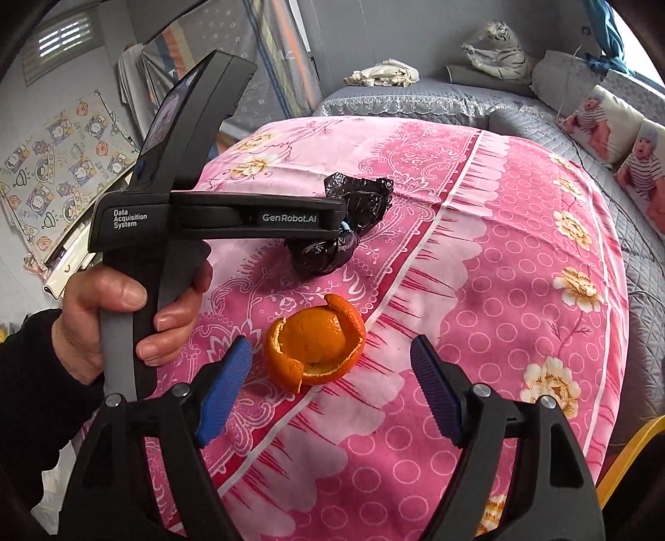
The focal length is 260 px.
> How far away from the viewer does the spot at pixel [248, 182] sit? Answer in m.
about 0.341 m
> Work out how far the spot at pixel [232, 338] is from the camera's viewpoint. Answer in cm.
about 18.2 cm
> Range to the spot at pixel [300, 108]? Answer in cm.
about 163.9 cm
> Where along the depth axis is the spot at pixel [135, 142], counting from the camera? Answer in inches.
about 79.7 in
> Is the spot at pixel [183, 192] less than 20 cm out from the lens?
yes
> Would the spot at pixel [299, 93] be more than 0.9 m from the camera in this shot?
yes
